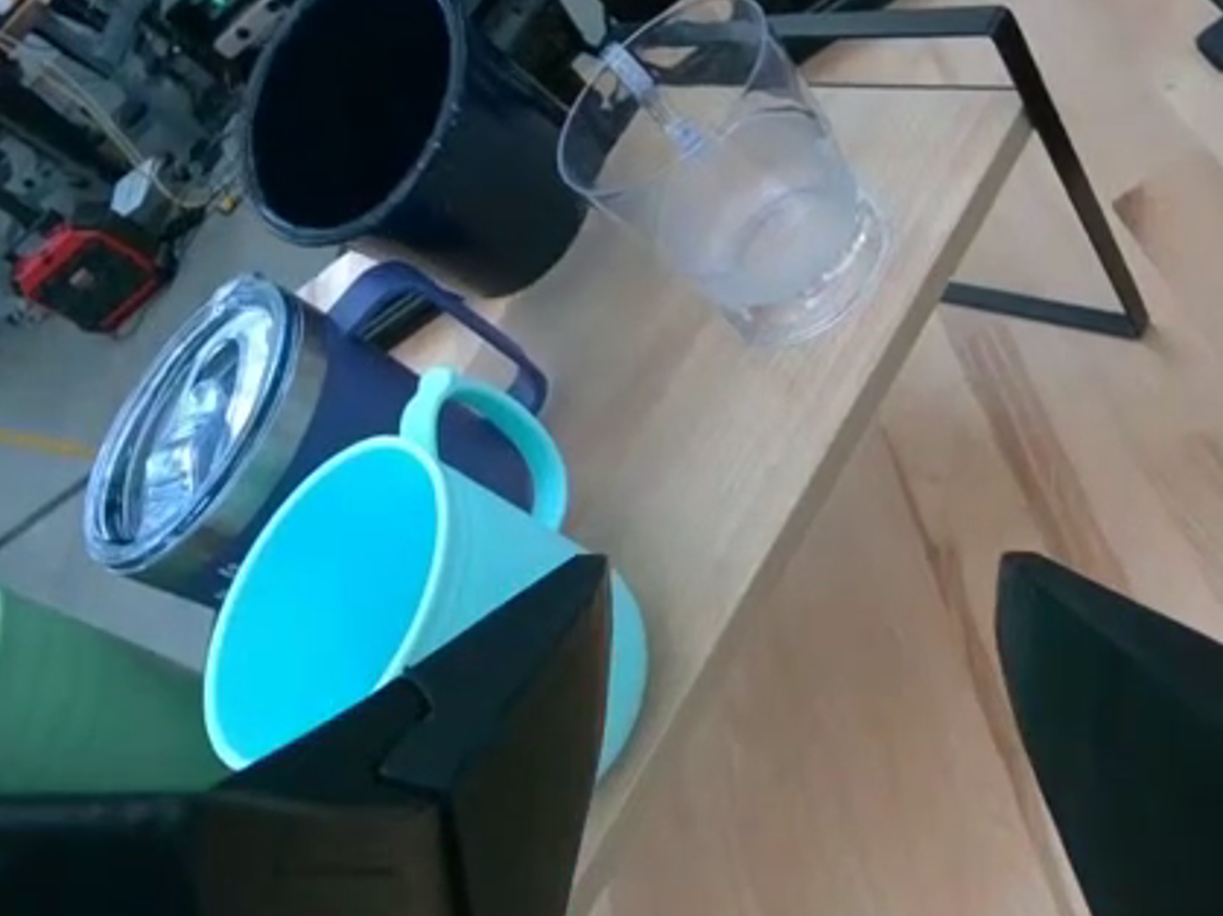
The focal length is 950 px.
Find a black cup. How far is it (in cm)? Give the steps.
Location: (401, 121)
Endpoints: (285, 24), (527, 285)
Span in pixels = sqrt((527 - 285)^2 + (285 - 24)^2) = 356 px
Physical span: about 12.5 cm
Depth = focal length * physical span / span in pixels = 950 * 12.5 / 356 = 33.4 cm
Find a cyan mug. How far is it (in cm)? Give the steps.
Location: (395, 555)
Endpoints: (208, 663), (546, 433)
Span in pixels = sqrt((546 - 208)^2 + (663 - 433)^2) = 409 px
Physical span: about 11.6 cm
Depth = focal length * physical span / span in pixels = 950 * 11.6 / 409 = 26.9 cm
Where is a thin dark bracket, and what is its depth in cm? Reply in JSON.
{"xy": [970, 21], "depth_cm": 28.4}
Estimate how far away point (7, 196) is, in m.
4.29
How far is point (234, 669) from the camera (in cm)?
24.4
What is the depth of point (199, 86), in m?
5.01
